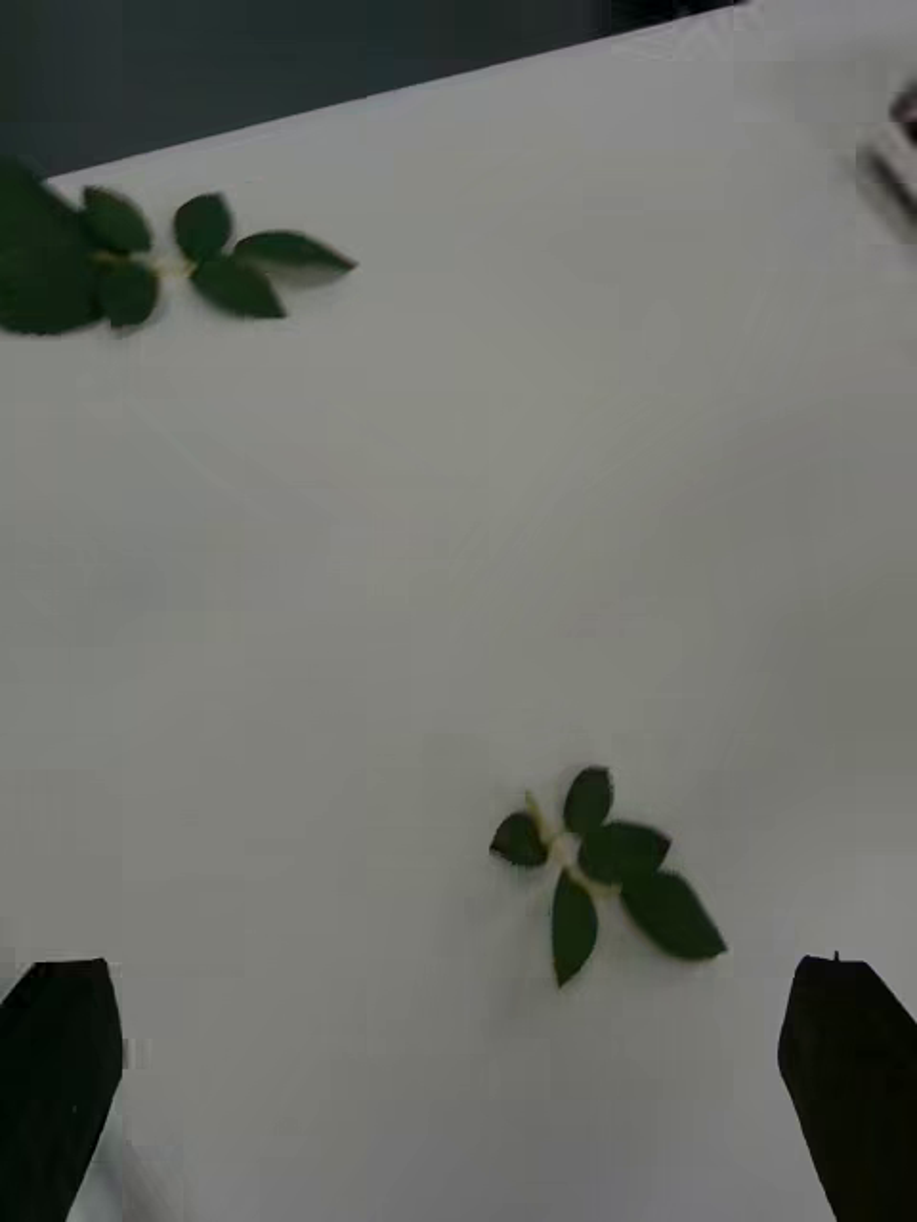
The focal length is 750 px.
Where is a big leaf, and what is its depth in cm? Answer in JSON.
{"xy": [667, 909], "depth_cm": 39.3}
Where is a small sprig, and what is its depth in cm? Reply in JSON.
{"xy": [631, 863], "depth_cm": 39.9}
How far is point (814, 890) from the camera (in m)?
0.437
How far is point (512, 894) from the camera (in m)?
0.379
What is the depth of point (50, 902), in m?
0.316
